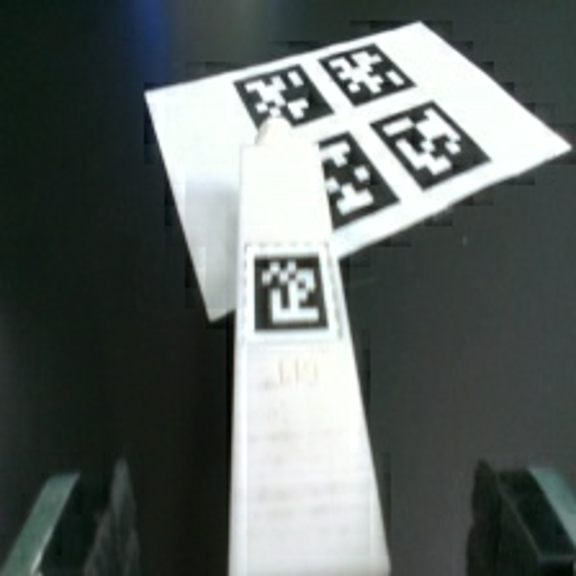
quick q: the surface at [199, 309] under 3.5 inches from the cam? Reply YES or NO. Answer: NO
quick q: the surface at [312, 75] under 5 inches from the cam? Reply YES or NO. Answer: NO
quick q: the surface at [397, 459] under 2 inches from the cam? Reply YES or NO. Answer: NO
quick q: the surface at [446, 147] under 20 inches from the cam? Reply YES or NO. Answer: YES
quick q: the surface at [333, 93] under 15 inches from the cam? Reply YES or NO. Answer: YES
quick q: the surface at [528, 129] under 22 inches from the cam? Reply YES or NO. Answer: YES
